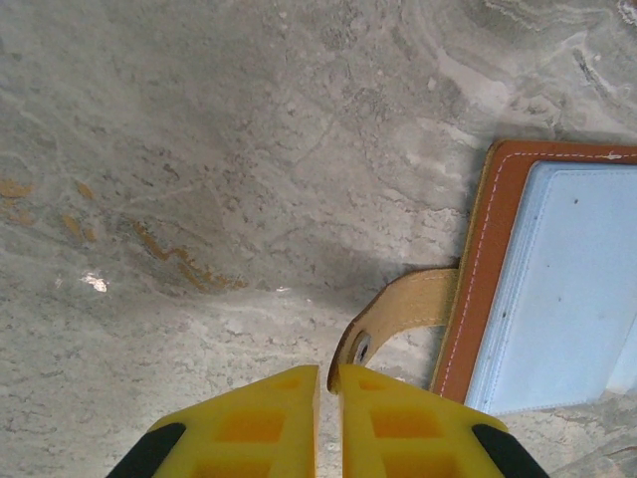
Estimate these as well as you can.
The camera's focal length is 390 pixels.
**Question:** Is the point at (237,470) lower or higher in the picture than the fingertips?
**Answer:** In the picture, the point at (237,470) appears lower than the fingertips.

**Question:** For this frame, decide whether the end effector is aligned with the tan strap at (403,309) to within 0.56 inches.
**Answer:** No.

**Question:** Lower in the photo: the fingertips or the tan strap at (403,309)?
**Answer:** The fingertips are lower in the photo.

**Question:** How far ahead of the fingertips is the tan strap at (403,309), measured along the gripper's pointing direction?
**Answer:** It's 3.6 centimeters.

